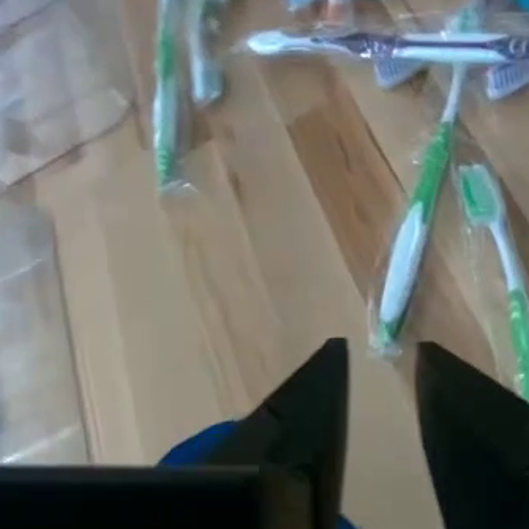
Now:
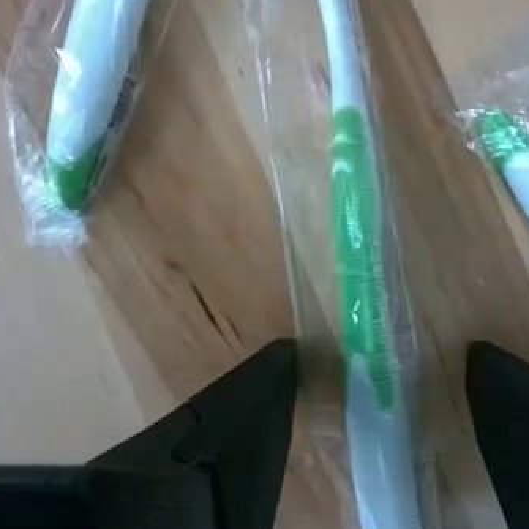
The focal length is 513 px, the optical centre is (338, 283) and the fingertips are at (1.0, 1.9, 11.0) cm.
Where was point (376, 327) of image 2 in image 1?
out of view
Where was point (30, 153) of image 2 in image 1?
[375, 318]
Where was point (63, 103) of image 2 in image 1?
[389, 297]
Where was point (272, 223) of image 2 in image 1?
[484, 346]
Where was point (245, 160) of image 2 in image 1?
[469, 316]
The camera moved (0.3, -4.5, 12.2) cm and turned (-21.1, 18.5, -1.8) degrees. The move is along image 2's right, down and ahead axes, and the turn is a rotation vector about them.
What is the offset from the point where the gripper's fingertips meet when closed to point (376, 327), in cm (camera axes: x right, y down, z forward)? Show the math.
Same point in image 1: out of view, so can't triangulate
Estimated depth ≈ 10.3 cm
Right of the camera = (x - centre x) × depth / focal length = (376 - 338) × 10.3 / 513 = 0.8 cm
Down from the camera = (y - centre y) × depth / focal length = (327 - 283) × 10.3 / 513 = 0.9 cm
Offset = (right, down, depth) - fingertips = (0.8, 0.9, 10.3) - (1.0, 1.9, 11.0) = (-0.2, -1.0, -0.7) cm
Between the fingers? maybe
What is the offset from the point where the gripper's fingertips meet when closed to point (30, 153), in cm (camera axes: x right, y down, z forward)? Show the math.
Same point in image 1: (375, 318)
Lens distortion: small
Corrected for the turn = (375, 318) rotated by (21.1, -18.5, 1.8) degrees = (204, 119)
Disparity in x = 204 - 30 = 174 px
Pixels from centre = 204 - 338 = -134 px
Depth = (focal length × move right - pixels from centre × move ahead) / disparity = (513 × 0.3 - (-134) × 12.2) / 174 = (153.9 - (-1634.8)) / 174 = 1788.7 / 174 = 10.3 cm
Right of the camera = (x - centre x) × depth / focal length = (30 - 338) × 10.3 / 513 = -6.2 cm
Down from the camera = (y - centre y) × depth / focal length = (153 - 283) × 10.3 / 513 = -2.6 cm
Offset = (right, down, depth) - fingertips = (-6.2, -2.6, 10.3) - (1.0, 1.9, 11.0) = (-7.2, -4.5, -0.7) cm
Between the fingers? no
